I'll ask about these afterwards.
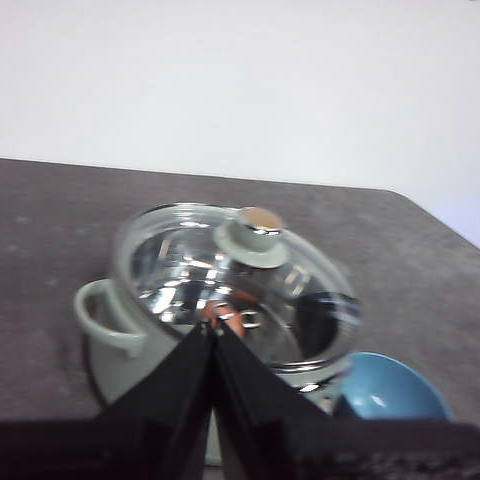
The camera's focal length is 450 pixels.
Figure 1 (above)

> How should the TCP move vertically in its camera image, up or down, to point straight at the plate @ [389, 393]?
down
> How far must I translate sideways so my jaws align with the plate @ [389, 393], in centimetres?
right: 19.5
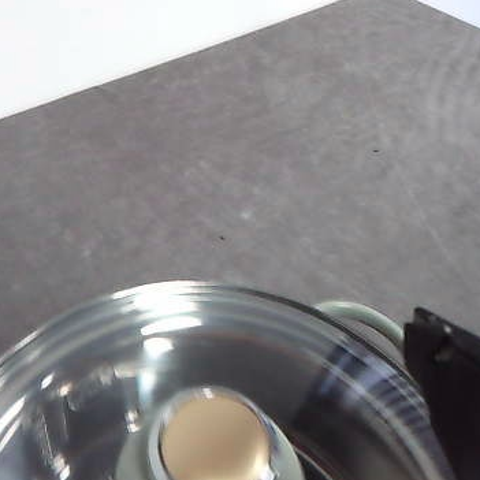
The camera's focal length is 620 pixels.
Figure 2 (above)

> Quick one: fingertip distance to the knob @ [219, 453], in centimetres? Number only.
10.9
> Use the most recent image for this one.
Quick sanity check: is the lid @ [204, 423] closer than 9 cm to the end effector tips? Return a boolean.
False
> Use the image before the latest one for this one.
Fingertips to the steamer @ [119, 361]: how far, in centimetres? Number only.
25.3
